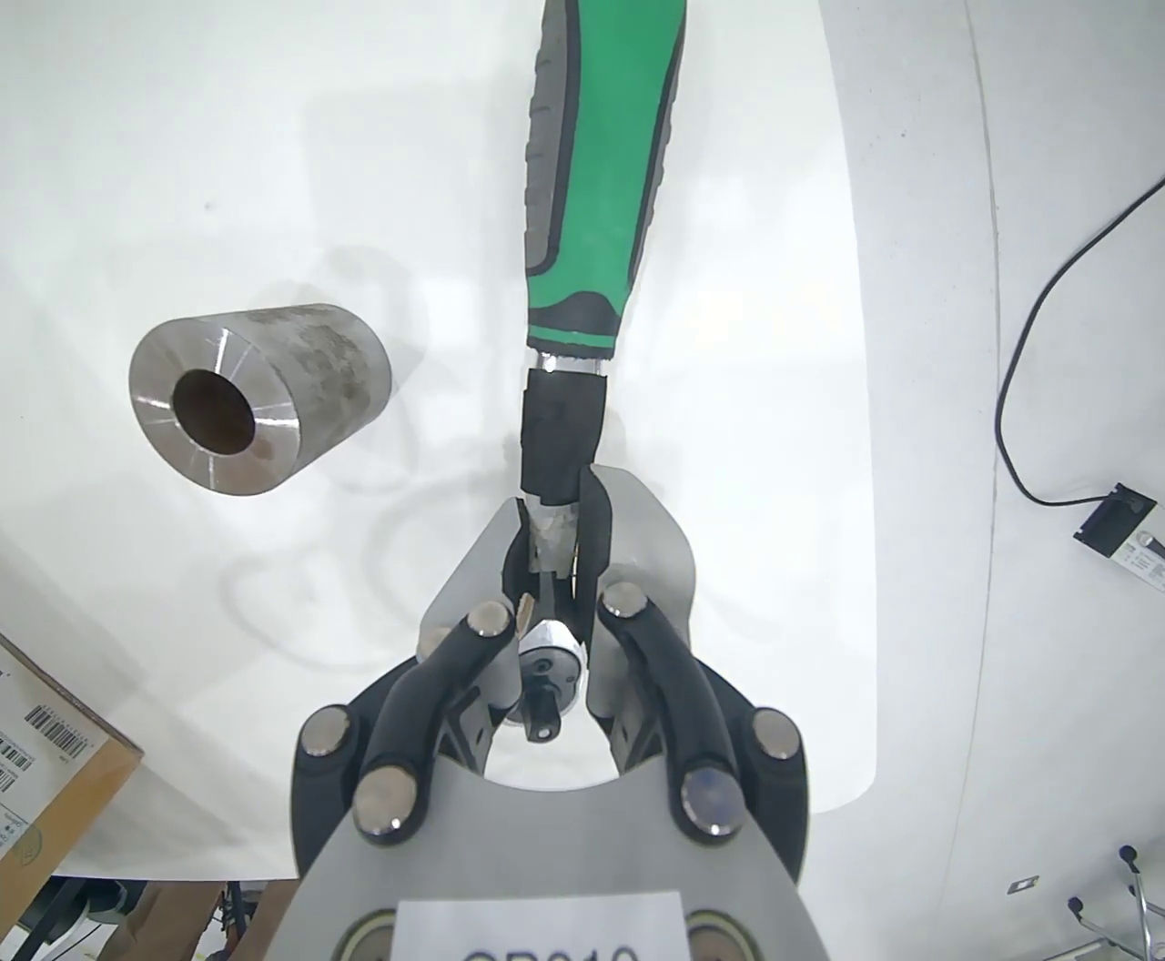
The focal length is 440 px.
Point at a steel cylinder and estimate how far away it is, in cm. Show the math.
Location: (258, 397)
Opposite edges: (252, 310), (272, 488)
Size in the image = sqrt((272 - 252)**2 + (488 - 310)**2) = 179 px
True size ~ 3.9 cm
Distance = focal length * true size / size in the image = 440 * 3.9 / 179 = 9.6 cm
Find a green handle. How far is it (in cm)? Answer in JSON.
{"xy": [600, 182], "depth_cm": 8.4}
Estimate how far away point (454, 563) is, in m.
0.167
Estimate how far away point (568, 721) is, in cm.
20.9
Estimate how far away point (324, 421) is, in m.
0.099
